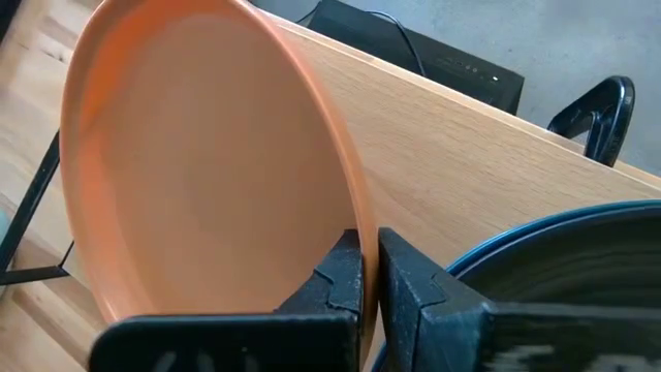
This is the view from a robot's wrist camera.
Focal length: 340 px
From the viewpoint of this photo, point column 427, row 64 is 66.0 cm away.
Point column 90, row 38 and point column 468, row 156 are 18.0 cm apart.
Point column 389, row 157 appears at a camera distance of 16.3 cm.
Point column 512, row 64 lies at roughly 110.0 cm from the camera.
